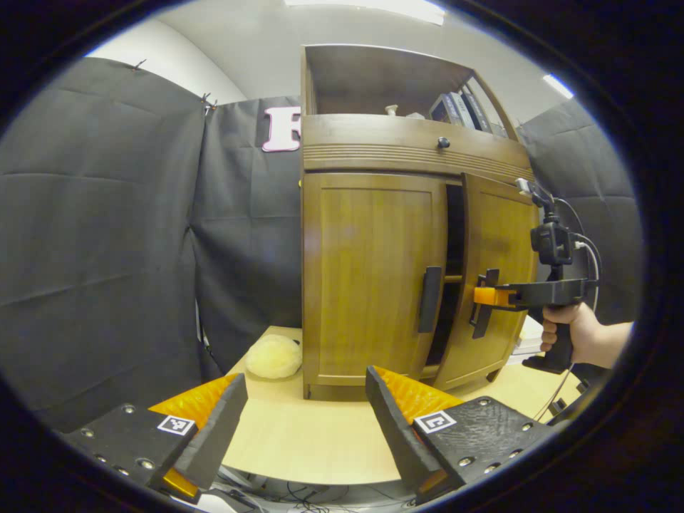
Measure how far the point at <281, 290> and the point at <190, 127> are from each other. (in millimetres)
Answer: They're about 1091 mm apart.
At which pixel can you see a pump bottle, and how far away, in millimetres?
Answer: I don't see any pump bottle in this image.
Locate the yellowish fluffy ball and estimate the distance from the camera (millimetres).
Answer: <273, 356>, 608 mm
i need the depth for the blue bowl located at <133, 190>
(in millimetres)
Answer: I can't answer that: there isn't a blue bowl in the photo.
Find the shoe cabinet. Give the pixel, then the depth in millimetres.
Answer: <378, 271>, 456 mm
